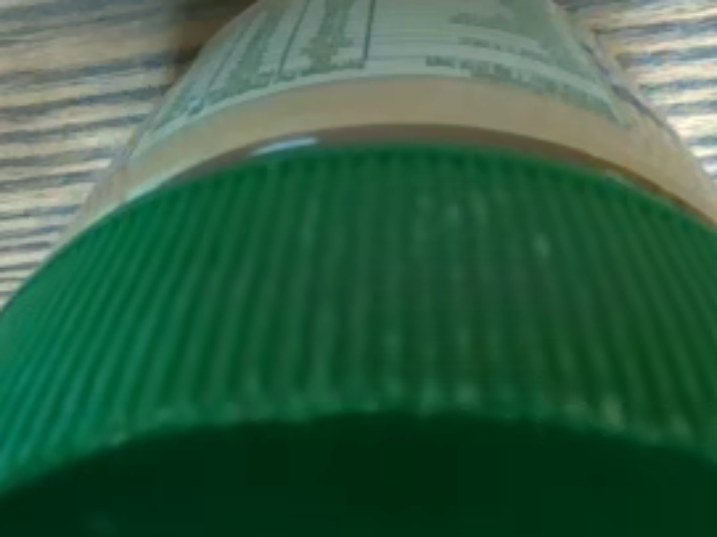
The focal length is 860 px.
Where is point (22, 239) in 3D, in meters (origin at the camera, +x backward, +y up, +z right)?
(-0.127, 0.004, -0.049)

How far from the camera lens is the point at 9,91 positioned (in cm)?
11.5

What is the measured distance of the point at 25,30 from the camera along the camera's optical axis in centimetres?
11.1

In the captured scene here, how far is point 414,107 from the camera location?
57 millimetres

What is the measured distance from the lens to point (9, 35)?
0.365ft

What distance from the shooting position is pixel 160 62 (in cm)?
11.2

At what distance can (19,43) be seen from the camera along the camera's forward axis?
112mm

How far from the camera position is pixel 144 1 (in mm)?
108

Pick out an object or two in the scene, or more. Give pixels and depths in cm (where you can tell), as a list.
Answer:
- jar (400, 96): 5.8 cm
- green cap (400, 416)

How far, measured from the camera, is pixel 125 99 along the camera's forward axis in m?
0.115
